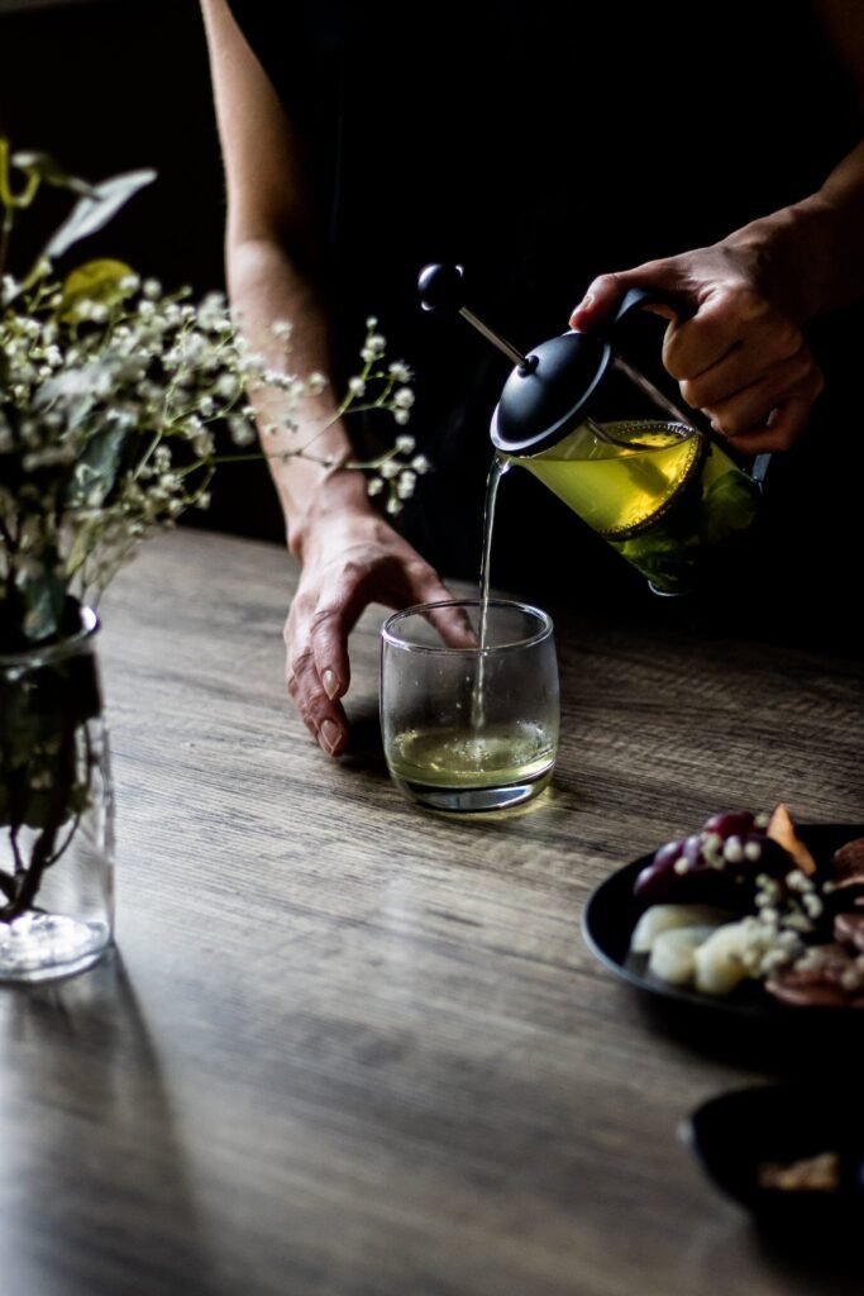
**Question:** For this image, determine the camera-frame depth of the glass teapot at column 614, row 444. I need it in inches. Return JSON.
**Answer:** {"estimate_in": 42.0}

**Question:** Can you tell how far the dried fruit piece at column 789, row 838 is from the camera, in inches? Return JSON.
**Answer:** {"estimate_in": 38.8}

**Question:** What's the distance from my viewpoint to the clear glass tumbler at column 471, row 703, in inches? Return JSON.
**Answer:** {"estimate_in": 43.5}

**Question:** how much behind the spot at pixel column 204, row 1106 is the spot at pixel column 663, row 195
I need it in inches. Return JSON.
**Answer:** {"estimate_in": 19.3}

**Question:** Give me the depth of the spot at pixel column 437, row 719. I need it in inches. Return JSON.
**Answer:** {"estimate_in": 43.6}

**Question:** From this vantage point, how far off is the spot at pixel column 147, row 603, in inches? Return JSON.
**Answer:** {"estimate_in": 55.6}

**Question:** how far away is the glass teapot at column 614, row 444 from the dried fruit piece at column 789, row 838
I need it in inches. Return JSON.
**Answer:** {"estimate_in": 7.7}

